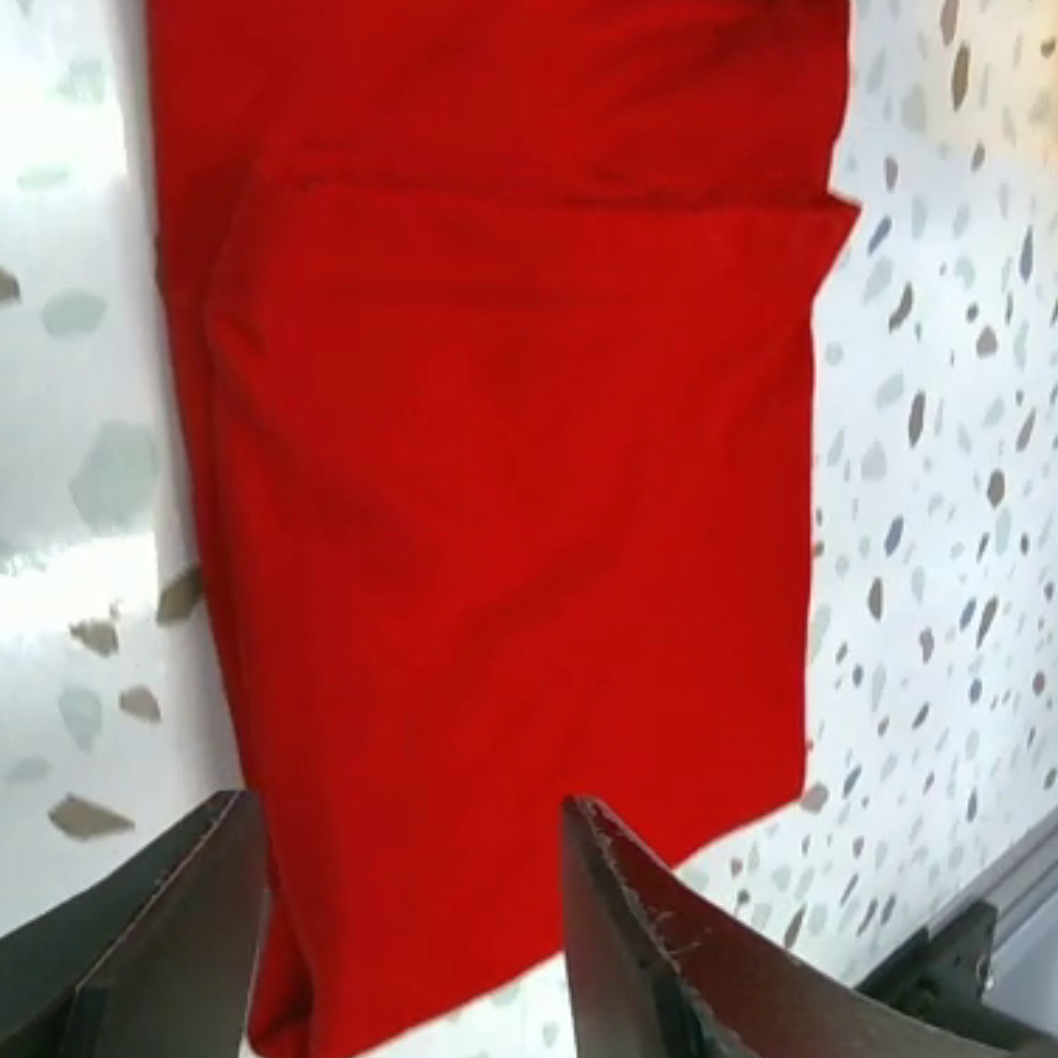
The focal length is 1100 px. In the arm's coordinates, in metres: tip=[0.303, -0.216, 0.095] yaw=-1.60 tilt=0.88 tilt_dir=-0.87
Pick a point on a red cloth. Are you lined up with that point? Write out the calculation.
Red cloth: at (502, 226)
Where the gripper would land if lowered straight down: (114, 657)
Error right in the image ≈ 0.091 m
Error up in the image ≈ 0.081 m
Image right, in the arm's axes = (cos(yaw), sin(yaw)) = (cos(-1.60), sin(-1.60)) = (-0.029, -1.000)
Image up, in the arm's axes = (-sin(yaw), cos(yaw)) = (1.000, -0.029)
Move = error right × image right + error up × image up = 0.091 × (-0.029, -1.000) + 0.081 × (1.000, -0.029) = (0.078, -0.093) m
Target = tip + move = (0.303, -0.216) + (0.078, -0.093) = (0.381, -0.309) m
Length of the move = √(0.078² + (-0.093)²) = 0.121 m
Lined up (within 0.02 m)? 0.121 ≥ 0.02, so no
